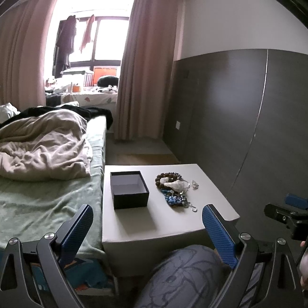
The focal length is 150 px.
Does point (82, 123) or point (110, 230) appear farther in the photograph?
point (82, 123)

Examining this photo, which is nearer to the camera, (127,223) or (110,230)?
(110,230)

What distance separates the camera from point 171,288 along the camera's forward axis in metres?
0.184

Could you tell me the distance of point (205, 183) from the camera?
572 mm

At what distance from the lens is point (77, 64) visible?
2118mm

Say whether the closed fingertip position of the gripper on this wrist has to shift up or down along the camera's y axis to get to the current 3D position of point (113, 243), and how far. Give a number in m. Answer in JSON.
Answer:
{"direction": "down", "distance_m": 0.171}

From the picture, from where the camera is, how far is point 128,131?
1889mm

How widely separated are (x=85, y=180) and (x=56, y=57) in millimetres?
2252

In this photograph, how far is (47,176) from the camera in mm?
416

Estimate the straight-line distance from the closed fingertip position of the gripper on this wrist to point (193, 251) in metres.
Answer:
0.251

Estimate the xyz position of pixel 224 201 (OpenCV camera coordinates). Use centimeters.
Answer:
(26.7, 17.2, 47.8)

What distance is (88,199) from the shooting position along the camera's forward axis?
417mm

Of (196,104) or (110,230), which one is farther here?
(196,104)

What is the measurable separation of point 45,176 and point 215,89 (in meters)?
1.229

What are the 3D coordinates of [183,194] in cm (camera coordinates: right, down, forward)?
(10.7, 14.3, 50.3)

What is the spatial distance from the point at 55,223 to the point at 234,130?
104.6cm

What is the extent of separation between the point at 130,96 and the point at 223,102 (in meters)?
1.134

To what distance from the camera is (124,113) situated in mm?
1746

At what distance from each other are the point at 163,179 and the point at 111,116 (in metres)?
1.203

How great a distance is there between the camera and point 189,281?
0.192m

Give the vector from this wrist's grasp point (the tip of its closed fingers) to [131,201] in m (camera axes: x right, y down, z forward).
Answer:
(-0.058, 0.090, 0.270)

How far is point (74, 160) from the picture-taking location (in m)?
0.527

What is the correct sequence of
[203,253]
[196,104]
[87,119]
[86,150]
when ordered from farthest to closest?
[196,104] → [87,119] → [86,150] → [203,253]

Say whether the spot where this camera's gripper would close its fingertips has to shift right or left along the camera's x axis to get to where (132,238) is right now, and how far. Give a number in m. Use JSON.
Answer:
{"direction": "left", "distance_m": 0.043}

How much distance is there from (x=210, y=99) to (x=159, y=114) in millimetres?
898

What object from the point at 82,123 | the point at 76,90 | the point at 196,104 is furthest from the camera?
the point at 76,90

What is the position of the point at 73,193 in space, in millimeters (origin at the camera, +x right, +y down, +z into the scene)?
(-267, 127, 418)
